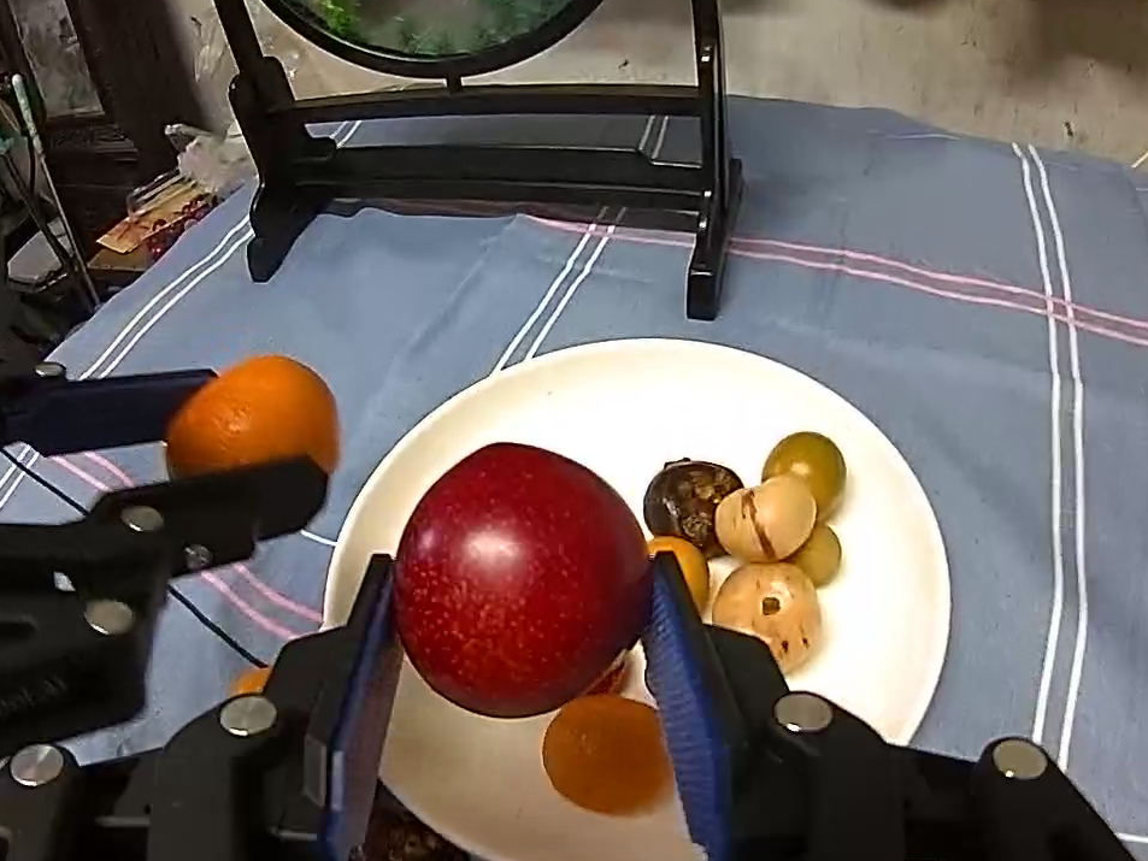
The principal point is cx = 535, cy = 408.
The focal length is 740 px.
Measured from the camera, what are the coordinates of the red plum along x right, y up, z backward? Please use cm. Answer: [-0.1, -2.6, -9.9]
